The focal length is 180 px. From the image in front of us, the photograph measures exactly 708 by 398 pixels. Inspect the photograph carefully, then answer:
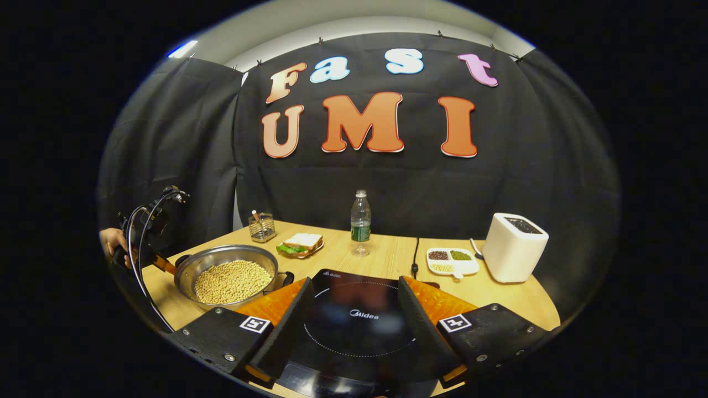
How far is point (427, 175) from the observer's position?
2.145ft

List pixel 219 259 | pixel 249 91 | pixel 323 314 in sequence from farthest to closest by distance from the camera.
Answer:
pixel 249 91, pixel 219 259, pixel 323 314

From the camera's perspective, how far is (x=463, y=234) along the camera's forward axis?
662 millimetres

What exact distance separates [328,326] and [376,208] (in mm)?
591

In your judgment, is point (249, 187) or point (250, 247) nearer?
point (250, 247)

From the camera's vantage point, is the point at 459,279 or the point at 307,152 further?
the point at 307,152

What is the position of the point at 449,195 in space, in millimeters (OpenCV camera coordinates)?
(381, -35, 647)

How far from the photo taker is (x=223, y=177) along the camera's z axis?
781mm

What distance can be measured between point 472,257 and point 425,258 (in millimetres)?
162

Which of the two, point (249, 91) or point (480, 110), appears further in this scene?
point (249, 91)

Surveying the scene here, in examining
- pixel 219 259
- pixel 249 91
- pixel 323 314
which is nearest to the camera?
pixel 323 314

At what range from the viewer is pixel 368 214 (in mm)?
527

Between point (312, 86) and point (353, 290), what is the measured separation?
913 mm

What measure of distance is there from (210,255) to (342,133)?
0.69m

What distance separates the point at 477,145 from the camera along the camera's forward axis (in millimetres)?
550

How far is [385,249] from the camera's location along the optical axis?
0.59m

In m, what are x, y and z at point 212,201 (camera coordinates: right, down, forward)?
(-0.810, -0.010, 0.753)

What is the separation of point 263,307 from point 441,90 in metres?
0.85

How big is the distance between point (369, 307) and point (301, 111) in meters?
0.86

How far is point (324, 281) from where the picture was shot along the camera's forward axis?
33.3 cm

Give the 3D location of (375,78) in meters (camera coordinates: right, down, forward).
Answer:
(0.085, -0.610, 0.575)

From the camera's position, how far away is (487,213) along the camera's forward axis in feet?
2.00

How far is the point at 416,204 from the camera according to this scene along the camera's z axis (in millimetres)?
698
